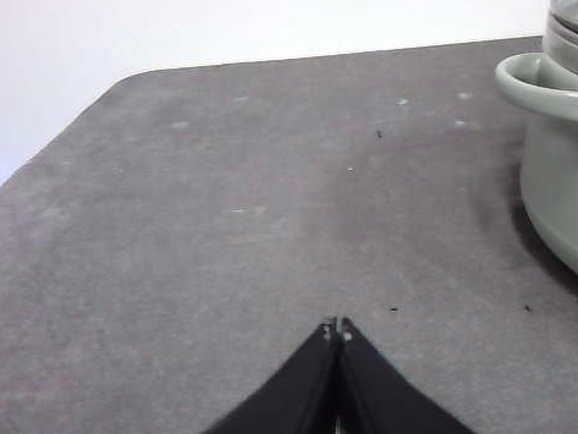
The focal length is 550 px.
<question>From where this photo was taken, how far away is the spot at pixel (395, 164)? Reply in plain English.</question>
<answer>From where the picture was taken, the spot at pixel (395, 164) is about 0.460 m away.</answer>
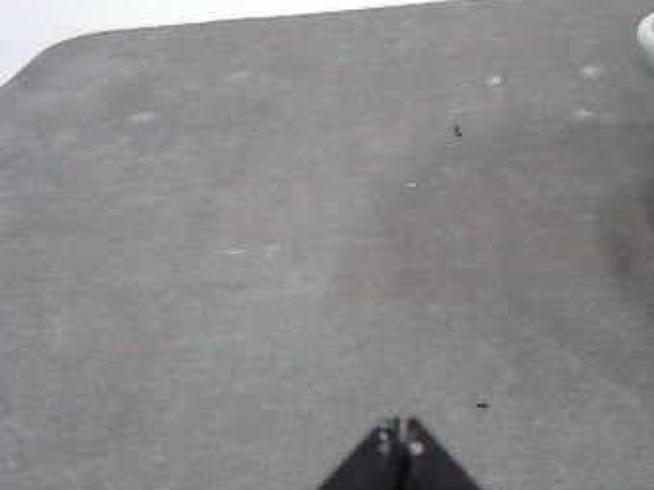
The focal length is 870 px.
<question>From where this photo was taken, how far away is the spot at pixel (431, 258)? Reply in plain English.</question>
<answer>From where the picture was taken, the spot at pixel (431, 258) is about 0.401 m away.</answer>
